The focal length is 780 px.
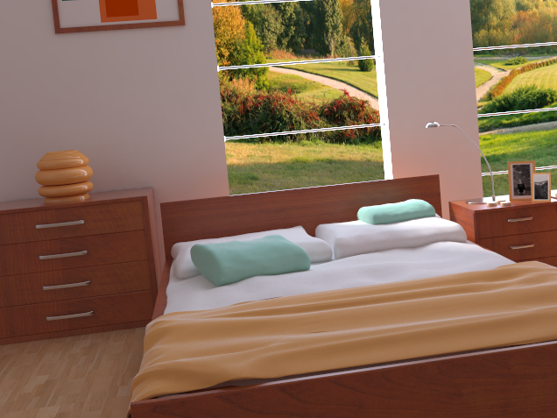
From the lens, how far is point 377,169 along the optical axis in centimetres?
631

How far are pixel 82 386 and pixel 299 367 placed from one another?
128 cm

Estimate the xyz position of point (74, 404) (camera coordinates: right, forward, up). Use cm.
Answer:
(-72, 286, -69)

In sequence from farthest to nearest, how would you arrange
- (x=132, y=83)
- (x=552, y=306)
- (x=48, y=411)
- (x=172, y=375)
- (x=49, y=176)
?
(x=132, y=83)
(x=49, y=176)
(x=48, y=411)
(x=552, y=306)
(x=172, y=375)

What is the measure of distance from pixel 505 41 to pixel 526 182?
8.93ft

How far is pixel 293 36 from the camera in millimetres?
6143

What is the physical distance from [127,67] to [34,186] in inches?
30.1

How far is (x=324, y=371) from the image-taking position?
206 centimetres

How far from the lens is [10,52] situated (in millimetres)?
3950

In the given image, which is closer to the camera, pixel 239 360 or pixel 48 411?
pixel 239 360

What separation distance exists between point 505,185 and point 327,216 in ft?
9.19

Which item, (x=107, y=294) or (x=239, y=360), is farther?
(x=107, y=294)

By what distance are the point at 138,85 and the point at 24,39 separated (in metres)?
0.60

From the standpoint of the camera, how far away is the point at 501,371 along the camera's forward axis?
6.72 ft

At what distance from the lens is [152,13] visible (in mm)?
3990

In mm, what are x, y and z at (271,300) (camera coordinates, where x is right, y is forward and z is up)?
(-23, 2646, -305)

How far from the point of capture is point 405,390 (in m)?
2.03

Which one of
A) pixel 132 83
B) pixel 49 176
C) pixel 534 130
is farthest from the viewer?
pixel 534 130

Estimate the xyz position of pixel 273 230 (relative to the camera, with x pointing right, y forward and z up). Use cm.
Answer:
(-2, 375, -10)

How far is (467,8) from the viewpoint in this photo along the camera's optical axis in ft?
13.6

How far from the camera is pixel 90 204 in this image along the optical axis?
12.1 feet

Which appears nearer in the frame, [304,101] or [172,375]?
[172,375]

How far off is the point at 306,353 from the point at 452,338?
15.9 inches
